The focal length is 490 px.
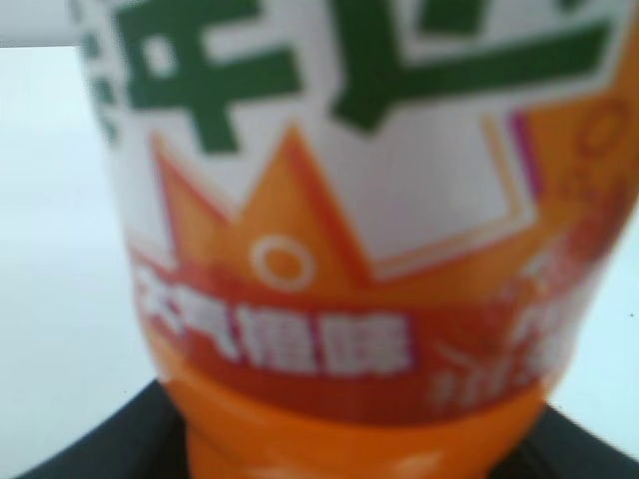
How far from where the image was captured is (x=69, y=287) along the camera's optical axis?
7.98 inches

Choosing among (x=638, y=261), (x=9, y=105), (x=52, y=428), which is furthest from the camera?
(x=9, y=105)

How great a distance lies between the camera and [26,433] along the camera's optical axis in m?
0.150

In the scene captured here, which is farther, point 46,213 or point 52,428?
point 46,213

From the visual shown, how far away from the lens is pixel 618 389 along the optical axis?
0.164 meters

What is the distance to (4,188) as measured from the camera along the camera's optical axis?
0.264 metres

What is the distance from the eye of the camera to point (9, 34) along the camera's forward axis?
22.91 inches

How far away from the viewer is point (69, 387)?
164 millimetres

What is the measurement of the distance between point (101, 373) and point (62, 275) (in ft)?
0.196

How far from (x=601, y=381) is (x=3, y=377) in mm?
201

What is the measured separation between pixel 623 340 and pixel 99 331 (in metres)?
0.193

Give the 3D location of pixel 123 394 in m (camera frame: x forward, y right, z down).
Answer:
(0.162, -0.064, 0.056)

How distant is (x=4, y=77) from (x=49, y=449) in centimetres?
36.2

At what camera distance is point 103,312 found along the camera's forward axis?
0.192m

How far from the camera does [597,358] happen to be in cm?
17.4

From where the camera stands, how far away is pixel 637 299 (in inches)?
7.77

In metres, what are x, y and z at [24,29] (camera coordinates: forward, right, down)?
(0.578, -0.344, -0.226)

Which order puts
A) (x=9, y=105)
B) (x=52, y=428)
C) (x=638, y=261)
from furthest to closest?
1. (x=9, y=105)
2. (x=638, y=261)
3. (x=52, y=428)

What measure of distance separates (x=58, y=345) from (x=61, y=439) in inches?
1.55

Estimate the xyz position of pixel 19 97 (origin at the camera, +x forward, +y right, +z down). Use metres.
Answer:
(0.367, -0.222, -0.093)

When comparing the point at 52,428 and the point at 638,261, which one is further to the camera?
the point at 638,261

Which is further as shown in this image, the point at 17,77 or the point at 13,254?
the point at 17,77
